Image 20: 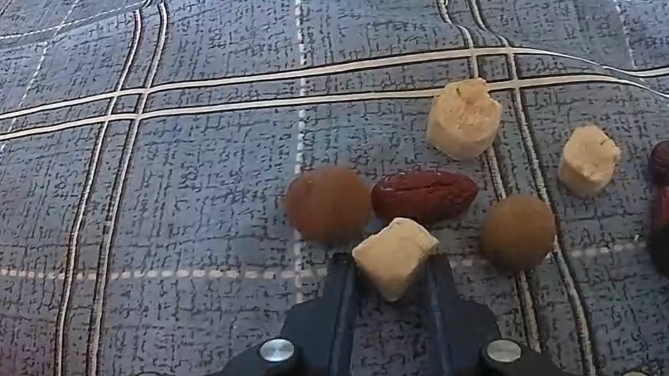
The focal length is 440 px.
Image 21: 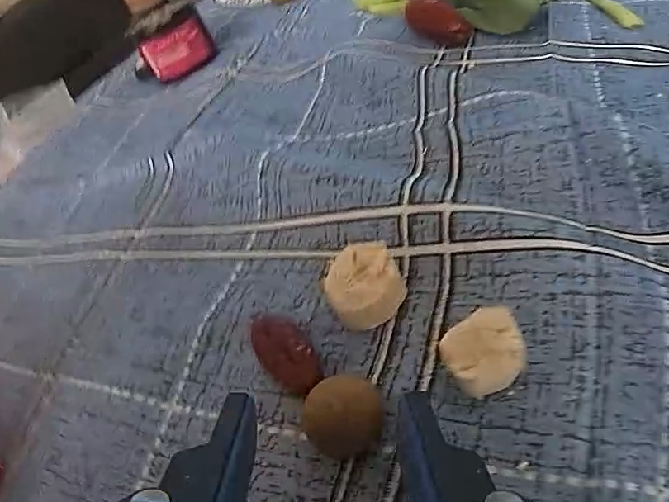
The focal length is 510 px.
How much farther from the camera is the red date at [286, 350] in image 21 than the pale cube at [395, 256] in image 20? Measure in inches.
1.5
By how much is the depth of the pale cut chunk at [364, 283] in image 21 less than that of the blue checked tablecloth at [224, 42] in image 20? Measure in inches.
1.1
